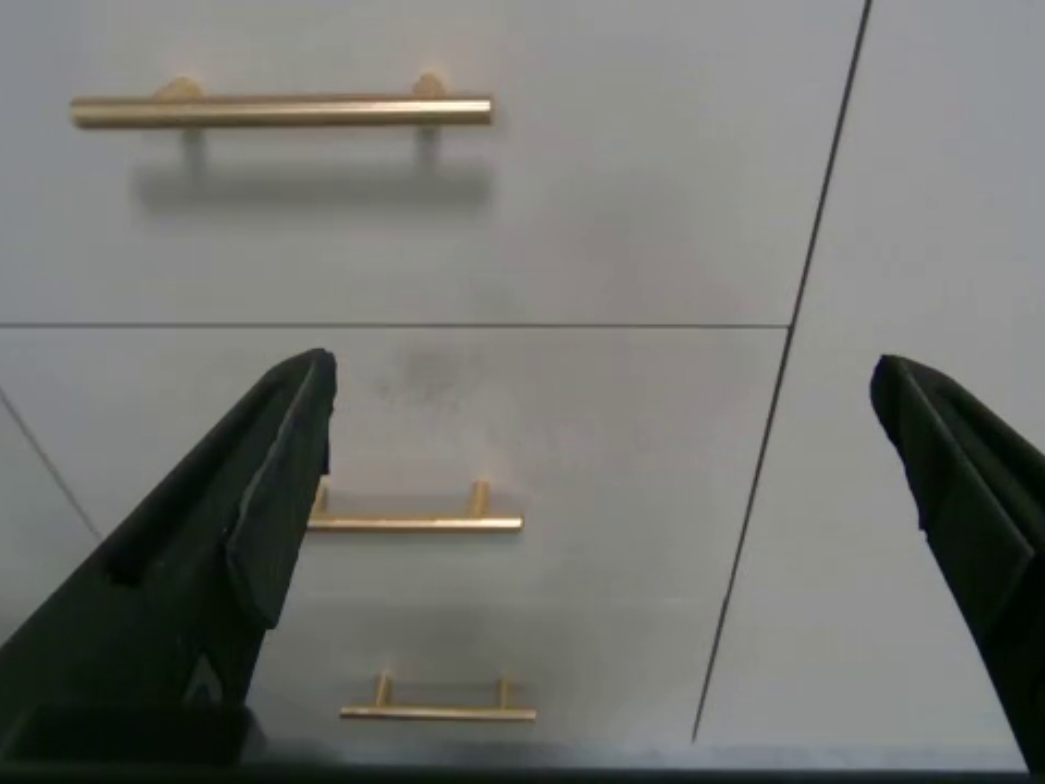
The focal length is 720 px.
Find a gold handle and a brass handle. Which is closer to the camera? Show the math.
Gold handle: pixel (183, 109), depth ≈ 26.6 cm
Brass handle: pixel (475, 521), depth ≈ 43.4 cm
Compare the depths: 26.6 < 43.4
Closer to the camera: gold handle
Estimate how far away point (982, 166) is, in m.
0.321
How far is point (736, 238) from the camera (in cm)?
34.1
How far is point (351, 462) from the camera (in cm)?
43.3
